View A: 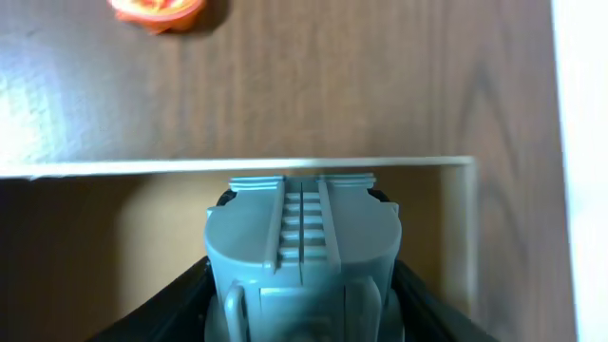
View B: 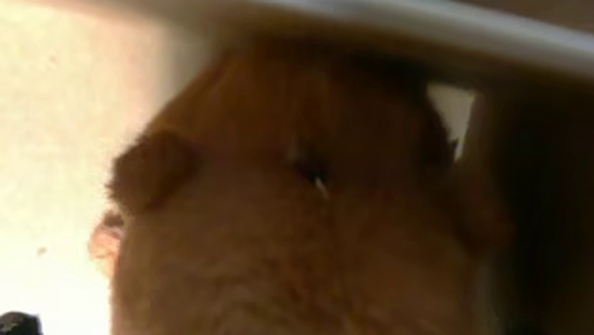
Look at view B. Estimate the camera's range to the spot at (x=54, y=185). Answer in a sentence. I'd say 6.8 inches.
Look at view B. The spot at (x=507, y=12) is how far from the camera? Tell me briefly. 7.0 inches, roughly.
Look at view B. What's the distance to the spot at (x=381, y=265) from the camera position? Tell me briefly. 3.9 inches from the camera.
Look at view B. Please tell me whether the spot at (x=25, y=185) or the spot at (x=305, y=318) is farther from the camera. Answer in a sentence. The spot at (x=25, y=185) is more distant.
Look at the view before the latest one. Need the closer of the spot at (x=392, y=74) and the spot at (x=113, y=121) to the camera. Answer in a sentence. I'd say the spot at (x=113, y=121).
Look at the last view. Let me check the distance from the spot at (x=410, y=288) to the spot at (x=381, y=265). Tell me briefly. About 0.2 inches.
